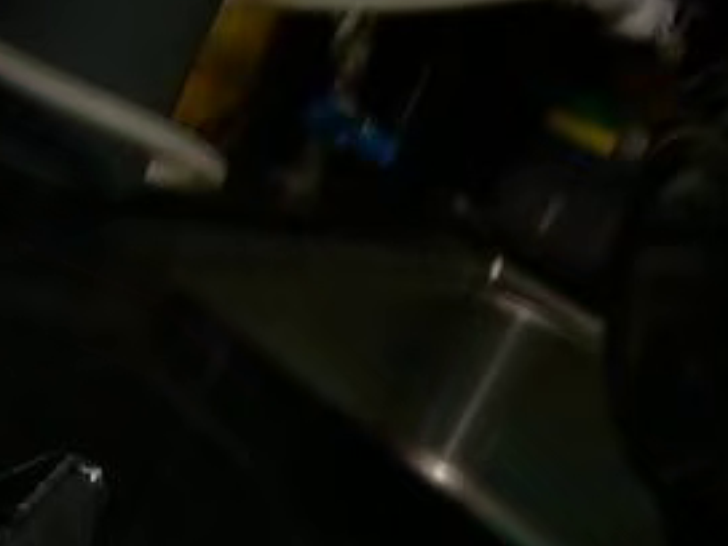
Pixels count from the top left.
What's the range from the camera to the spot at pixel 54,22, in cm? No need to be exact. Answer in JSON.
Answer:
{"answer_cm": 56}
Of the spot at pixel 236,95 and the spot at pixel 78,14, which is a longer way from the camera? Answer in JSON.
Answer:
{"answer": "spot at pixel 236,95"}
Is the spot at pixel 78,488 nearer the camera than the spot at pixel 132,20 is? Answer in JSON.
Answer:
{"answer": true}
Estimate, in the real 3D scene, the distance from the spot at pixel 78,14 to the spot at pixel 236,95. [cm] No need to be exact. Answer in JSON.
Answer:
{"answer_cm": 19}
